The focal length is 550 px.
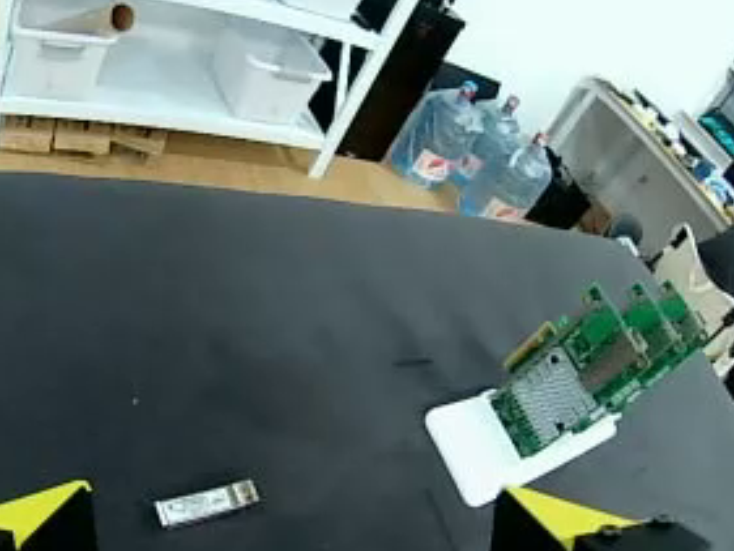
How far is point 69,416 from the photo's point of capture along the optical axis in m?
0.26

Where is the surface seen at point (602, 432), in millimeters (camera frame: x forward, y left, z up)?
(491, -235, -150)

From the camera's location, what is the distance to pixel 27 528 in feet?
0.24

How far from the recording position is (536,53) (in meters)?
2.54

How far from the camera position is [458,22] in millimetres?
1870

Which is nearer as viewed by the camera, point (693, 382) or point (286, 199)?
point (286, 199)

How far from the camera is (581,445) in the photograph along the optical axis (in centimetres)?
45.8

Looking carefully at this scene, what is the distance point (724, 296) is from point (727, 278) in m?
0.14

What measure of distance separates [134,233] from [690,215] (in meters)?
3.30

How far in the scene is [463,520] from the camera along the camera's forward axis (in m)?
0.34

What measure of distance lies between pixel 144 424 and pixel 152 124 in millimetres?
1424

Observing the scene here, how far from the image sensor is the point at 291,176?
1893 mm

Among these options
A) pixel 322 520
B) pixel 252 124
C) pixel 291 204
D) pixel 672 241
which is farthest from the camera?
pixel 672 241

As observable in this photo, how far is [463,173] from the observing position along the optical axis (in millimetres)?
2322

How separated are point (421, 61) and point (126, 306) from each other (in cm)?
186.3

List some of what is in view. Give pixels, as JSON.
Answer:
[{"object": "holder", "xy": [489, 421]}]

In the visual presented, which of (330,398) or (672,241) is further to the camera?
(672,241)

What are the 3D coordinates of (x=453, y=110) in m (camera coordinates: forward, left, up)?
(2.126, -0.356, 0.657)
